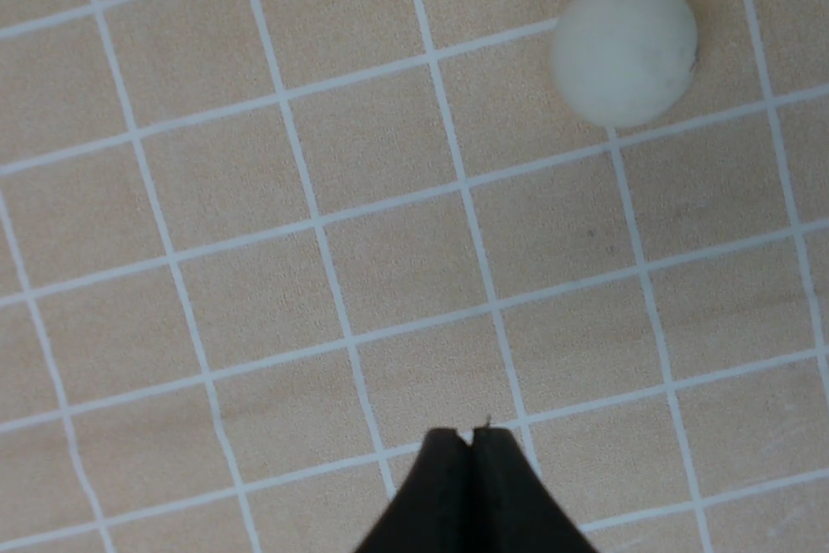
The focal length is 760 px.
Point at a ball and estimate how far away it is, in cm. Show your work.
Position in the image: (623, 48)
Edge pixels: (551, 56), (695, 56)
Size in pixels = 695 - 551 = 144 px
Actual size ≈ 3.7 cm
Depth = focal length · actual size / size in pixels = 760 · 3.7 / 144 = 19.5 cm
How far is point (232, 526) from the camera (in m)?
0.249
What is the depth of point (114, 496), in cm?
24.9
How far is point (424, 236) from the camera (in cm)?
23.7
